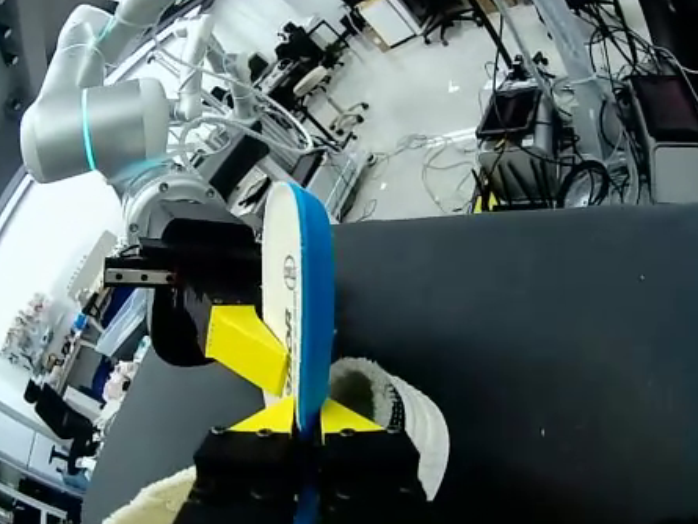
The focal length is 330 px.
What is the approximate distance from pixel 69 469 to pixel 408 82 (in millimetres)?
4692

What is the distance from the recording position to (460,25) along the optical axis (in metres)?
2.614

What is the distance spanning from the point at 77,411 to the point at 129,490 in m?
3.028

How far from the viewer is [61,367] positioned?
2.866m

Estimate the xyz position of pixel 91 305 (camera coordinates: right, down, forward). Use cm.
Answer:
(-314.9, 50.1, 316.4)

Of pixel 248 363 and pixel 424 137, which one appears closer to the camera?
pixel 248 363

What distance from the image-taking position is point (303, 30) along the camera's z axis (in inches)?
157.94

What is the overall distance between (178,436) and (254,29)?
18.009 ft

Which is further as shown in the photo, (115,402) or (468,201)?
(468,201)

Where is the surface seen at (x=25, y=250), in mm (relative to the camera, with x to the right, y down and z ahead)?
(-4040, -228, 2690)

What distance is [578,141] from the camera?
33.25 inches

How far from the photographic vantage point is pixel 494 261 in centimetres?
18.5

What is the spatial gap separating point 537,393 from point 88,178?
479.0 cm

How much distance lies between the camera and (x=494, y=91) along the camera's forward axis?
958mm

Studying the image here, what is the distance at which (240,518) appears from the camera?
0.177ft

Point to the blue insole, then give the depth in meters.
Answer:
(298, 280), 0.097 meters

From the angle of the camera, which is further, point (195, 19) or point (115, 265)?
point (195, 19)

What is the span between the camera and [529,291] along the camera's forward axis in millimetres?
160
